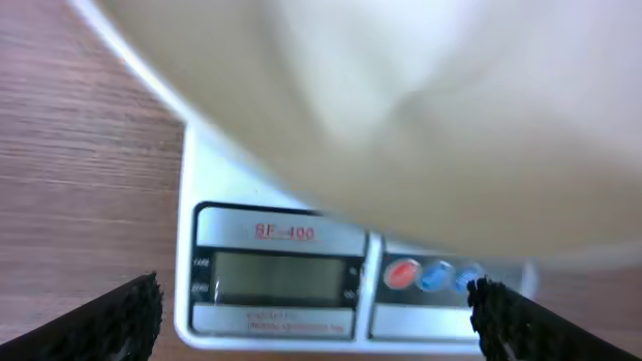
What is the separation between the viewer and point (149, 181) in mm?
141

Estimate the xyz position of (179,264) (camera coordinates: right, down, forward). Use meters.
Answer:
(-0.053, 0.032, 0.127)

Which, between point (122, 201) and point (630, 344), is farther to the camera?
point (630, 344)

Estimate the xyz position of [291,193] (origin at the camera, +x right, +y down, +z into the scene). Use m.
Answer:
(-0.011, 0.005, 0.126)

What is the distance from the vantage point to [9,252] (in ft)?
0.448

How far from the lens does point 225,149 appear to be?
4.81 inches

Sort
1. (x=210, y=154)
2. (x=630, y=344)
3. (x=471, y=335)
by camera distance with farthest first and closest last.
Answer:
1. (x=630, y=344)
2. (x=471, y=335)
3. (x=210, y=154)

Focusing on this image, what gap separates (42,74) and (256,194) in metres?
0.099

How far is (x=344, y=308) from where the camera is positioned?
13.8 cm

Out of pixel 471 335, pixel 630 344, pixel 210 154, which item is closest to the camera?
pixel 210 154

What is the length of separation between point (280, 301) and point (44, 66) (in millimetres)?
132

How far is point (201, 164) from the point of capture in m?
0.122

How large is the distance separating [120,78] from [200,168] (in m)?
0.055

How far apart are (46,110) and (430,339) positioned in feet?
0.612

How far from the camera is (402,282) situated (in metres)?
0.139

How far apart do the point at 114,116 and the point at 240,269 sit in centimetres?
8.1

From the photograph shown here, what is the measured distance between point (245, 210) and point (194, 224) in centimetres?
1.9

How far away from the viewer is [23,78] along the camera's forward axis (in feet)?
0.433

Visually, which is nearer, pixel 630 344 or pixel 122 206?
pixel 122 206

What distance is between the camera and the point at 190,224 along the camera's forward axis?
4.87 inches

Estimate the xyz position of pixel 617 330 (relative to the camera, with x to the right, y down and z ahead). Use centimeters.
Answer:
(16.1, 8.1, 17.9)

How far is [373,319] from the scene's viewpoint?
0.141 meters
